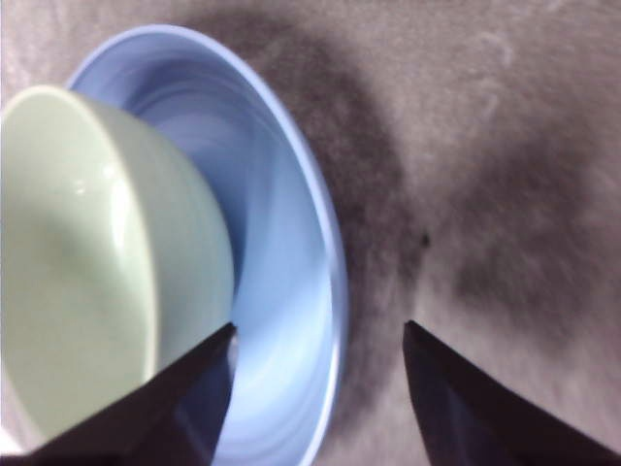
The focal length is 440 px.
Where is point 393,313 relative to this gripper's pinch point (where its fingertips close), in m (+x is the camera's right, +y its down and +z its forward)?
(0.024, -0.002, 0.023)

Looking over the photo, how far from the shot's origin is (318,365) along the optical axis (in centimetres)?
15.7

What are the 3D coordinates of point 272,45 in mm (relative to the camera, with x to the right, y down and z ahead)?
(-17, -70, 165)

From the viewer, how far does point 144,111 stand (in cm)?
20.2

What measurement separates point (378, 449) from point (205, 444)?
7.9 centimetres

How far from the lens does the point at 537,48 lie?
116 mm

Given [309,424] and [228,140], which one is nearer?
[309,424]

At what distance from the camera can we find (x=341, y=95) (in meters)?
0.150

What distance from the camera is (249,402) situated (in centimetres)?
18.4

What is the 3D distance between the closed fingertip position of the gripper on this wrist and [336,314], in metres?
0.009

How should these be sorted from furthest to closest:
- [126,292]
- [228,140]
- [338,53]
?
[126,292]
[228,140]
[338,53]

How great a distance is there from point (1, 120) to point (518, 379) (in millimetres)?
203

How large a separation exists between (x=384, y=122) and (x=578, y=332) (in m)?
0.082

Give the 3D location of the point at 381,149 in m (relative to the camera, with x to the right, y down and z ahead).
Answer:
(0.021, -0.027, 0.143)

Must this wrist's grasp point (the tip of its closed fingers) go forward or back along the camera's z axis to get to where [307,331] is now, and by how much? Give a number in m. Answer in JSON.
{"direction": "forward", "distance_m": 0.040}

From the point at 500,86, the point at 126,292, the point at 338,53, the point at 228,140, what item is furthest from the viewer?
the point at 126,292

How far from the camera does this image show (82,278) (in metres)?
0.217

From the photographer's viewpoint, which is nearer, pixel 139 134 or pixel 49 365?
pixel 139 134

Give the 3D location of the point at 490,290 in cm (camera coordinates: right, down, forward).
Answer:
(5.0, 1.7, 12.8)

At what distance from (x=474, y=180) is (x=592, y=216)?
1.21 inches

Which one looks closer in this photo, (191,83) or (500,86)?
(500,86)

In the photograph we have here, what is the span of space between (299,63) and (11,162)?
131mm

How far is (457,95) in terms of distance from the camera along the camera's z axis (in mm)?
128

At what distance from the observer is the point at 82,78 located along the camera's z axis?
0.199 m

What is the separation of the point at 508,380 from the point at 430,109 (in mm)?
83

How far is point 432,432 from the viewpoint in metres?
0.099

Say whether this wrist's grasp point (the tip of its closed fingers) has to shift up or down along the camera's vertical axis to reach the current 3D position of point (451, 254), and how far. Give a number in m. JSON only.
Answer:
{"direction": "up", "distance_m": 0.023}
